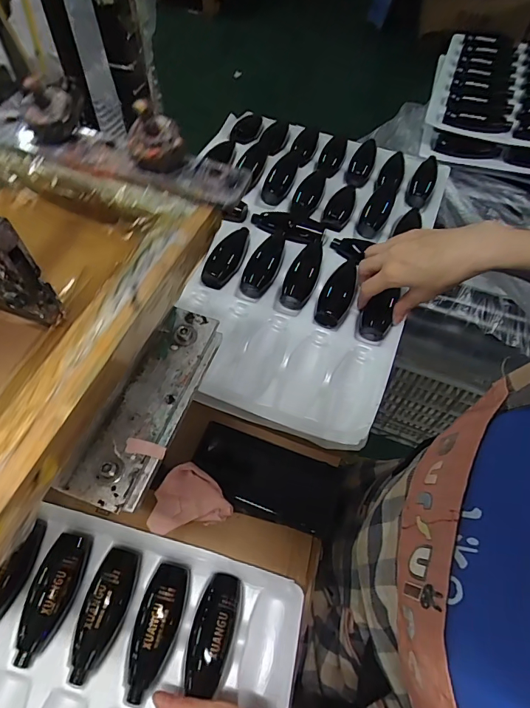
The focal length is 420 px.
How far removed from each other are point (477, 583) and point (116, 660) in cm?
30.7

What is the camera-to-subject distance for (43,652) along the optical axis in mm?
355

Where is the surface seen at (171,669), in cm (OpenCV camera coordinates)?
(-8.0, 27.1, 35.6)

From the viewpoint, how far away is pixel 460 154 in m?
0.70

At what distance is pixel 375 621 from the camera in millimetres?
361

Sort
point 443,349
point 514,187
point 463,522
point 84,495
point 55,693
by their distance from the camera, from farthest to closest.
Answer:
1. point 443,349
2. point 514,187
3. point 55,693
4. point 463,522
5. point 84,495

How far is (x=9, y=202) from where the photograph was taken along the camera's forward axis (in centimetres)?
25.1

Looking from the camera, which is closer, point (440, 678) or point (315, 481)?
point (440, 678)

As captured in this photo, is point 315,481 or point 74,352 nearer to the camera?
point 74,352

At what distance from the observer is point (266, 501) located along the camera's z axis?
0.57m

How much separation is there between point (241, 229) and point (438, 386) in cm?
76.7

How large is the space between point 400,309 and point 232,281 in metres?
0.20

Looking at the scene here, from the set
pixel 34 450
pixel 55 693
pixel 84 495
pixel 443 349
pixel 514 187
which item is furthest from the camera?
pixel 443 349

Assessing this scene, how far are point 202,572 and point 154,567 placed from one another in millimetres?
45

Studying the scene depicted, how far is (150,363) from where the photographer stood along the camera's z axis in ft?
0.91

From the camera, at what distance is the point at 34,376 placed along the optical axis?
6.84 inches

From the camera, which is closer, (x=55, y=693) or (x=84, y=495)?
(x=84, y=495)

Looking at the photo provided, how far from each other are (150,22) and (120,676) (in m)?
1.74

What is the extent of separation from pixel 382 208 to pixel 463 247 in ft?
0.88

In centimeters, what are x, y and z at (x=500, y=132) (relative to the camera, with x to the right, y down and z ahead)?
(38.3, -35.9, 67.3)

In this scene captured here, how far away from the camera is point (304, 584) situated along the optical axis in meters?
0.42

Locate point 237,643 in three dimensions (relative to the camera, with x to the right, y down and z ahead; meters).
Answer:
(-0.025, 0.257, 0.369)

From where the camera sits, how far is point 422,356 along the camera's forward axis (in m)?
1.06
